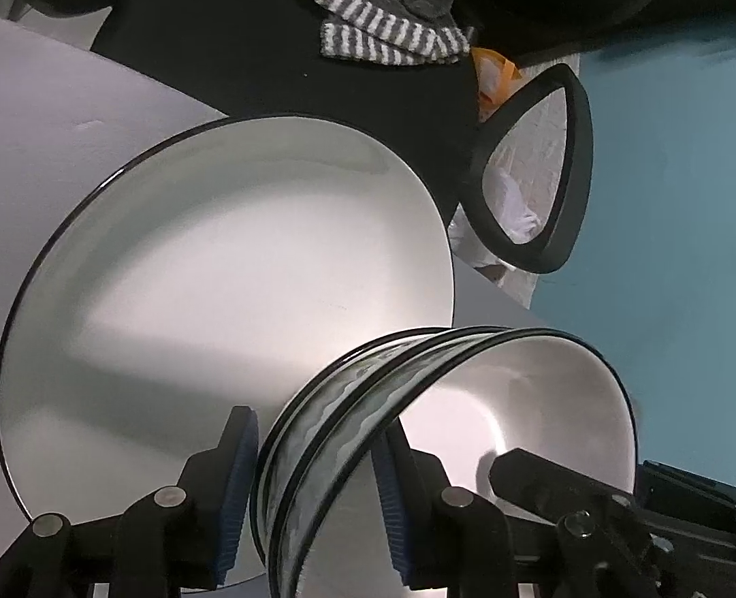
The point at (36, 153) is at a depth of 4.7 inches.
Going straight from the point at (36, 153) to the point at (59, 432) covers 4.3 inches.
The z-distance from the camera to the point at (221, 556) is 2.6 inches.
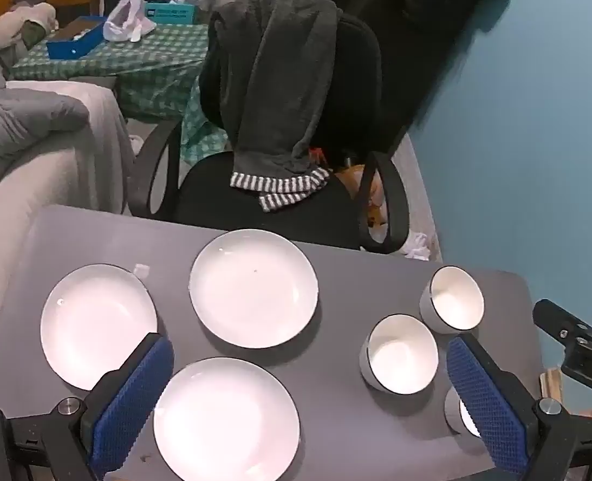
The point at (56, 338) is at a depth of 13.5 inches.
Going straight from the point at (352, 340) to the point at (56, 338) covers 16.4 inches.
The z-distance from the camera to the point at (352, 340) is 18.1 inches.
